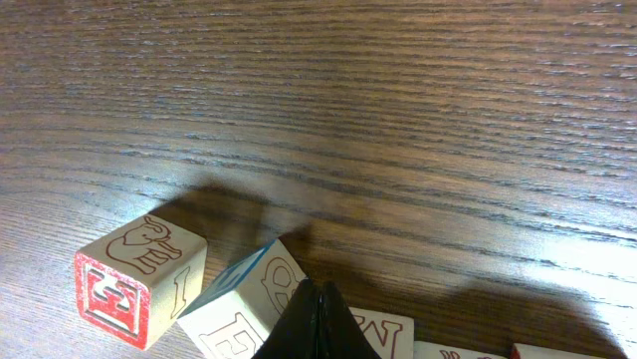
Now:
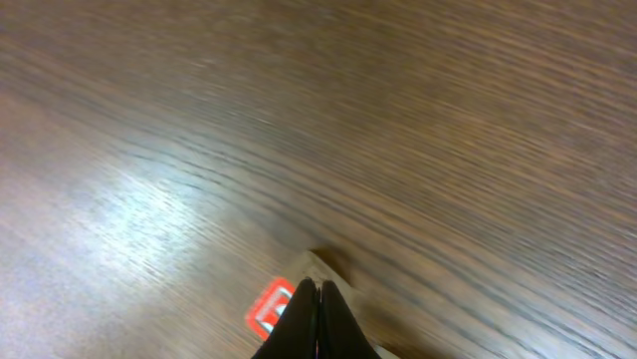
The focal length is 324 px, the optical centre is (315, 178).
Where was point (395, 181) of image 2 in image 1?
[184, 95]
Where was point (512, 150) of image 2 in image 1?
out of view
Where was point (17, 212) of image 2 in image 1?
out of view
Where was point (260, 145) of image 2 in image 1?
[51, 116]
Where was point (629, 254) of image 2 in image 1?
[453, 66]
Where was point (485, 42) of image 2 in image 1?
out of view
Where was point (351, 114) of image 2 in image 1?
[108, 35]
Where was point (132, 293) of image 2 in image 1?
[36, 328]
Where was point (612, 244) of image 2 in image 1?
[431, 62]
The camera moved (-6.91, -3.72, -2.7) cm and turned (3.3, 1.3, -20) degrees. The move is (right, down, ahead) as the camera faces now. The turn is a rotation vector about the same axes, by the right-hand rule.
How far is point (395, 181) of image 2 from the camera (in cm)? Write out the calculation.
Match in image 1: (184, 95)
Lens distortion: small
Without the rotation = (184, 95) rotated by (-3.3, -1.3, 20) degrees = (211, 73)
Parallax in x = 211 - 395 = -184 px
Pixels from centre = 211 - 315 = -104 px
Depth = (focal length · move right - pixels from centre · move ahead) / parallax = (324 · (-6.91) - (-104) · (-2.7)) / (-184) = (-2238.84 - 280.8) / (-184) = -2519.64 / (-184) = 13.7 cm
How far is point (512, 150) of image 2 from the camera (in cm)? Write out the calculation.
Match in image 1: out of view, so can't triangulate
Estimated depth ≈ 12.0 cm
